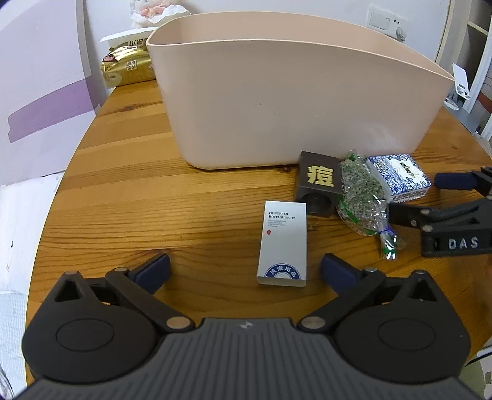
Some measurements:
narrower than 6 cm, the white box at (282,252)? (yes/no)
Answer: yes
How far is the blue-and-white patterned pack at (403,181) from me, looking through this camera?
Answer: roughly 17.5 cm
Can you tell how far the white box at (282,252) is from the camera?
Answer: roughly 14.4 cm
